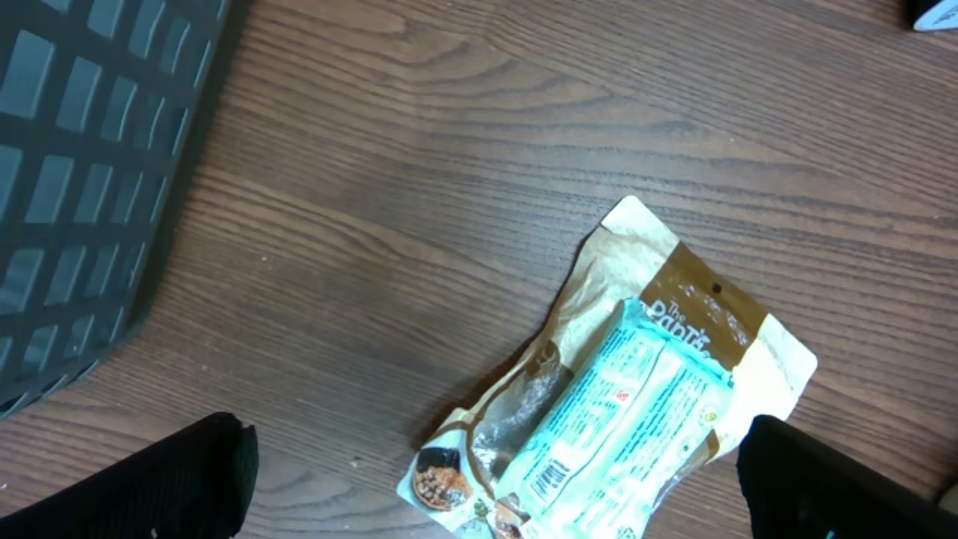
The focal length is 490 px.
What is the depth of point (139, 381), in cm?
30.1
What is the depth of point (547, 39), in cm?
29.1
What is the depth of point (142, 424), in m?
0.30
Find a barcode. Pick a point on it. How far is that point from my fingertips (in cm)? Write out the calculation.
Where the fingertips would meet: pixel (476, 442), depth ≈ 9.5 cm
Barcode: pixel (550, 479), depth ≈ 25.5 cm
Forward = object depth − fingertip depth = 25.5 − 9.5 = 16.0 cm
Right of the fingertips ≈ 3.7 cm
Down from the fingertips ≈ 7.6 cm
Distance = √(forward² + right² + down²) = √(16.0² + 3.7² + 7.6²) = 18.1 cm
